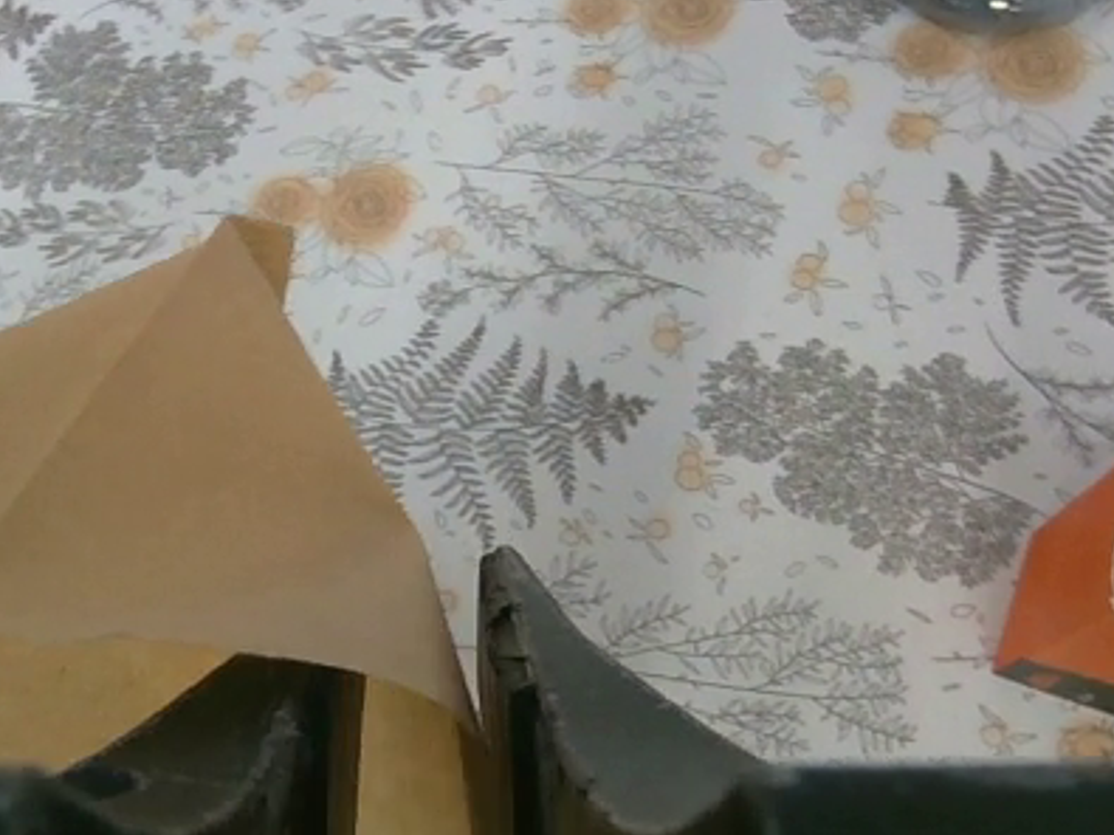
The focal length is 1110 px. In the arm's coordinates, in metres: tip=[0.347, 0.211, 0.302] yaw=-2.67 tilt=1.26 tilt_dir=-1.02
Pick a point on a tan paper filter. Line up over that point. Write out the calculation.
Tan paper filter: at (122, 495)
Spot straight below the gripper: (419, 574)
Error right in the image ≈ -0.024 m
Error up in the image ≈ 0.001 m
Image right, in the arm's axes = (cos(yaw), sin(yaw)) = (cos(-2.67), sin(-2.67)) = (-0.891, -0.454)
Image up, in the arm's axes = (-sin(yaw), cos(yaw)) = (0.454, -0.891)
Move = error right * image right + error up * image up = -0.024 * (-0.891, -0.454) + 0.001 * (0.454, -0.891) = (0.022, 0.010) m
New position = tip + move = (0.347, 0.211) + (0.022, 0.010) = (0.369, 0.221) m
Distance to move = sqrt(0.022^2 + 0.010^2) = 0.024 m
Lined up before the move (within 0.02 m)? 0.024 >= 0.02, so no
